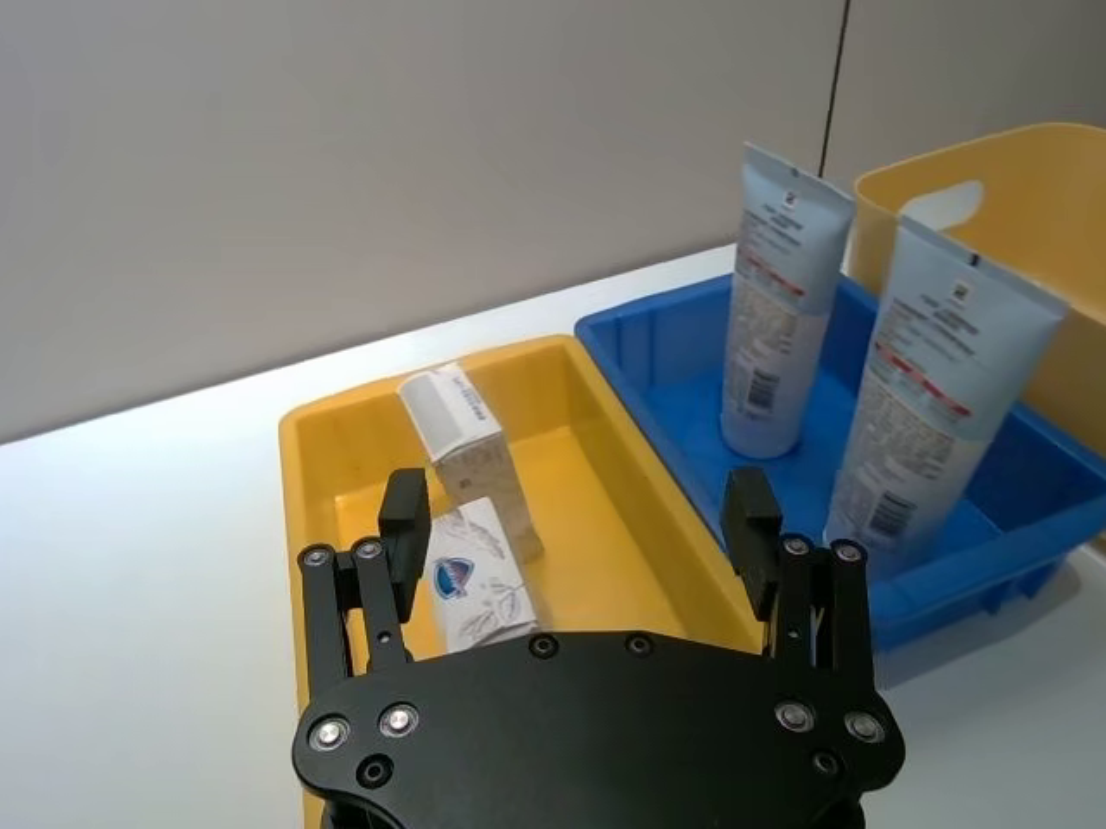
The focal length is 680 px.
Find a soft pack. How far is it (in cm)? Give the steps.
Pixel: (477, 570)
Endpoints: (430, 585), (514, 563)
Apparent span = √((514 - 430)² + (585 - 563)²) = 87 px
True span ≈ 3.2 cm
Depth = focal length · true span / apparent span = 680 · 3.2 / 87 = 25.0 cm
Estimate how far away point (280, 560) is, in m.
0.40
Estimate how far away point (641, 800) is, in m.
0.10
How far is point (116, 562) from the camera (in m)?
0.40
